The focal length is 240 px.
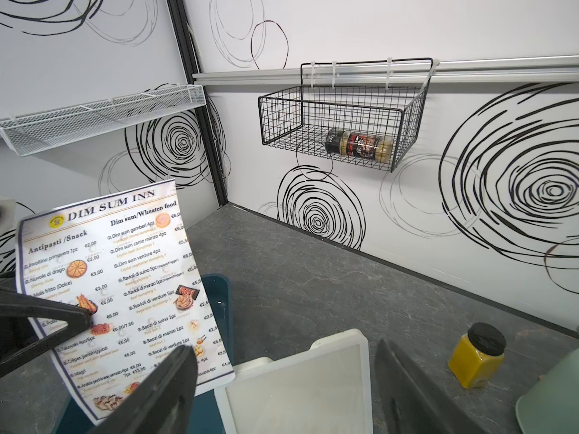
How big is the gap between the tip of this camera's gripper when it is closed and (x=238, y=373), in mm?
187

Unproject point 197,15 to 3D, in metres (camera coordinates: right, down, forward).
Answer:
(-0.264, -0.537, 0.685)

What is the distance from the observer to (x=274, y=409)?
0.254 meters

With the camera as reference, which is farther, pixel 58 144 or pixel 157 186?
pixel 58 144

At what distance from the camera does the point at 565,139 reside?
15.27 inches

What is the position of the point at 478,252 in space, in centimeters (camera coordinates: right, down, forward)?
(40.9, 7.2, 53.3)

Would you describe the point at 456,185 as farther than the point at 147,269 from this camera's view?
Yes

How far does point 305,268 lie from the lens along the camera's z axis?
64.7 centimetres

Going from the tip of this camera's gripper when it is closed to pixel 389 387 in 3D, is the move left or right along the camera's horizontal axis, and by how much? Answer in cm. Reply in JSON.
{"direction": "right", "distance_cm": 3.6}

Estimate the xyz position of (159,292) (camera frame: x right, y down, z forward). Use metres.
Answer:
(-0.118, 0.063, 0.218)

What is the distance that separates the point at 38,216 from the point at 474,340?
55.6 centimetres

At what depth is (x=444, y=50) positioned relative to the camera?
415 mm

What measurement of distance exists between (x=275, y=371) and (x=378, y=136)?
33.8 centimetres

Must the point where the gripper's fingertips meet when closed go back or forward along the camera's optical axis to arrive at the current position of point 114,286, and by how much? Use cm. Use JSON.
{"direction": "forward", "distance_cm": 11.6}

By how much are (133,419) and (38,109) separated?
0.744 meters

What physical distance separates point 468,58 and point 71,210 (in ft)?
1.894

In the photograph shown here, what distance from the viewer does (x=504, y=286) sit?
528 mm

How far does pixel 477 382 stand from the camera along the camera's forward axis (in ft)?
1.306

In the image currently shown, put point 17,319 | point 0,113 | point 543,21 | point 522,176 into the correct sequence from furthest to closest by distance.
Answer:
point 0,113
point 522,176
point 543,21
point 17,319

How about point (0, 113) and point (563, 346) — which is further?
point (0, 113)

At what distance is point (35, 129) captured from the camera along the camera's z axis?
1.554ft

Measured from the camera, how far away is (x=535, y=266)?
0.483 metres

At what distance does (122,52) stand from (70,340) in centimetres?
69.1

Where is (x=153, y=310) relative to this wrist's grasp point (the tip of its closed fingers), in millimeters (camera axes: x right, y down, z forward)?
(-122, 29, 123)

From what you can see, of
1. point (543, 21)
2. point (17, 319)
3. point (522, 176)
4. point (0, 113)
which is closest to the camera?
point (17, 319)

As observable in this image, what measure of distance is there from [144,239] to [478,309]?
0.631 metres

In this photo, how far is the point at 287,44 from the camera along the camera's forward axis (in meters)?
0.572
